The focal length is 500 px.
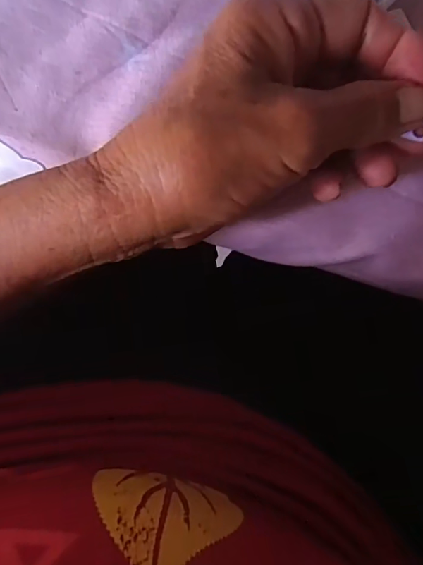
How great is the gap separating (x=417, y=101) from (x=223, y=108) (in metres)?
0.078

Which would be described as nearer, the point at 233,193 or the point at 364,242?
the point at 233,193

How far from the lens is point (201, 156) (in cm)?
15.3

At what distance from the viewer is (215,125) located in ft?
0.504

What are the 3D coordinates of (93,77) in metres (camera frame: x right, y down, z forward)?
(-0.052, -0.091, 0.218)

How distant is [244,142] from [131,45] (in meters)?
0.098

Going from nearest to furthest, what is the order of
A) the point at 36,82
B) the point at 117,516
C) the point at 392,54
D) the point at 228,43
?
the point at 117,516 < the point at 228,43 < the point at 392,54 < the point at 36,82

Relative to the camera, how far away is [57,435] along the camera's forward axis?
20.2 centimetres

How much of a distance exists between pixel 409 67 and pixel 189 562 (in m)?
0.182

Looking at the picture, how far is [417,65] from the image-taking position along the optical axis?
18.4 centimetres

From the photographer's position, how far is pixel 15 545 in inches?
5.21

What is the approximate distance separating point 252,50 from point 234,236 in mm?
92

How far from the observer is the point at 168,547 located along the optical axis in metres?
0.139

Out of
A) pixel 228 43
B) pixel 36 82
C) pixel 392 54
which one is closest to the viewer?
pixel 228 43

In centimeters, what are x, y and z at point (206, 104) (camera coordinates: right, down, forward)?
(-0.1, -5.6, 15.6)

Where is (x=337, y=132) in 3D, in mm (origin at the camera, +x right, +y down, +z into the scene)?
(43, -52, 171)

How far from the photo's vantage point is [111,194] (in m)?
0.160

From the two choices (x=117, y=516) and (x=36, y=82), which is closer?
(x=117, y=516)

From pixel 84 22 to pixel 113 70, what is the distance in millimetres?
23

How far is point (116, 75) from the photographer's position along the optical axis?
0.719ft

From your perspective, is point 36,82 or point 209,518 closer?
point 209,518

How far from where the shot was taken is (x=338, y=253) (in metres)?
0.236

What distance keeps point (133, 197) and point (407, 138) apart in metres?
0.111
